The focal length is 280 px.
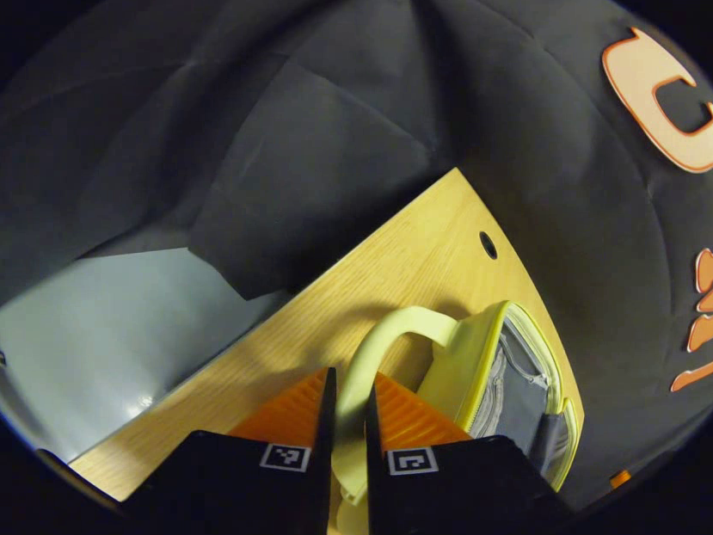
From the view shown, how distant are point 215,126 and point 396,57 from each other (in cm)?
40.5

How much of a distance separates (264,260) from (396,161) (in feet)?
1.668

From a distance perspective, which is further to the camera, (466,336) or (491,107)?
(491,107)

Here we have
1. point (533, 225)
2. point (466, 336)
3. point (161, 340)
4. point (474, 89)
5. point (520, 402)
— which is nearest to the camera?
point (466, 336)

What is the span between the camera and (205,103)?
382 millimetres

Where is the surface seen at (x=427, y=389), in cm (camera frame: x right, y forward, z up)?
(4.9, 16.8, -9.5)

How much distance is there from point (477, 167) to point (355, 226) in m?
0.336

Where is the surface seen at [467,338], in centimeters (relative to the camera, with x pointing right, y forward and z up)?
(7.8, 17.8, -5.8)

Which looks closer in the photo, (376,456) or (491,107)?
(376,456)

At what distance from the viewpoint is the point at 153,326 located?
0.643 meters

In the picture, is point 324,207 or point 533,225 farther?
point 324,207

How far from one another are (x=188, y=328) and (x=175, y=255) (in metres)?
0.281

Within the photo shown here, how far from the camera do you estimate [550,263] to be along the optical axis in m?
0.514

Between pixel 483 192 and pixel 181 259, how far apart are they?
910 mm

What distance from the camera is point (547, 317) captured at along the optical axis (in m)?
0.567

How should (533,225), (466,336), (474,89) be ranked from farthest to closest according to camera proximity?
1. (533,225)
2. (474,89)
3. (466,336)

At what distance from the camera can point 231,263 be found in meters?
0.848

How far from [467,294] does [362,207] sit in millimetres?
395

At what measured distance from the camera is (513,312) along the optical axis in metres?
0.235

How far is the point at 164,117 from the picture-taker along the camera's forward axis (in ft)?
1.125

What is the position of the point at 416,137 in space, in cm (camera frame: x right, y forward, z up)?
(12.8, 50.9, 30.9)

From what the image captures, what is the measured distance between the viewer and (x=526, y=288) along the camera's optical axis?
1.712 feet

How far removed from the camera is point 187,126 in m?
0.410
